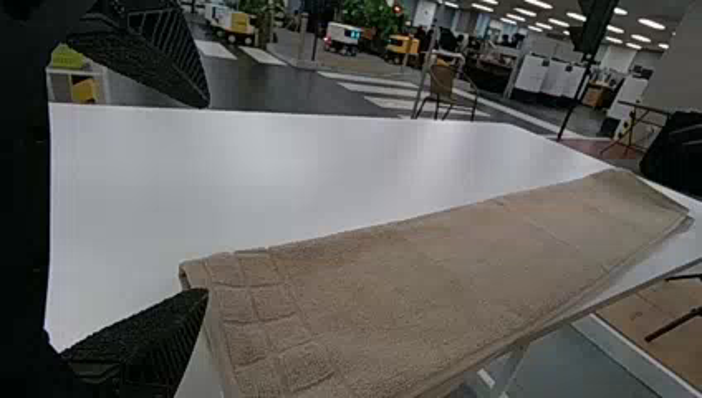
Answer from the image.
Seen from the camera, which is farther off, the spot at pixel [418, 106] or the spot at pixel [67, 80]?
The spot at pixel [418, 106]

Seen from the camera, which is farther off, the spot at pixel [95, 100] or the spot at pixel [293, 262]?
The spot at pixel [95, 100]

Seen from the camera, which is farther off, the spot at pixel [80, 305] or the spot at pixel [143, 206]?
The spot at pixel [143, 206]

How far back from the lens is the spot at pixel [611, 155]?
4.76m

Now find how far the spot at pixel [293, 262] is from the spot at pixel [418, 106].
4.31m

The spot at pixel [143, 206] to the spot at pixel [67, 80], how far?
1.92m

